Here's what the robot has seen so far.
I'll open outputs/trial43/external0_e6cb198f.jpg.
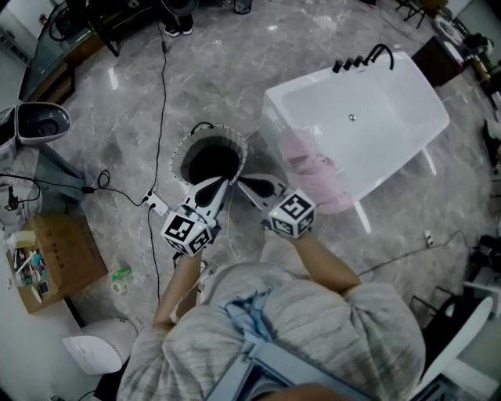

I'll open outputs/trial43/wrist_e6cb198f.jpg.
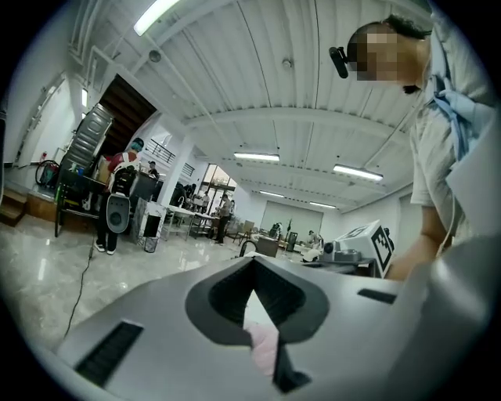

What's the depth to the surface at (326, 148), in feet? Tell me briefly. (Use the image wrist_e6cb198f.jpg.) It's 7.3 ft away.
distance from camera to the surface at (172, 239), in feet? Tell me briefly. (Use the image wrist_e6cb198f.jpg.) It's 8.5 ft away.
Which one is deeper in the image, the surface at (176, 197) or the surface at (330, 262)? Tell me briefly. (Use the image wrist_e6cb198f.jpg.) The surface at (176, 197).
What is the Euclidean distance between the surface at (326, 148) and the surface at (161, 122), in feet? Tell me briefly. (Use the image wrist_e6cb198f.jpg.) It comes to 12.4 ft.
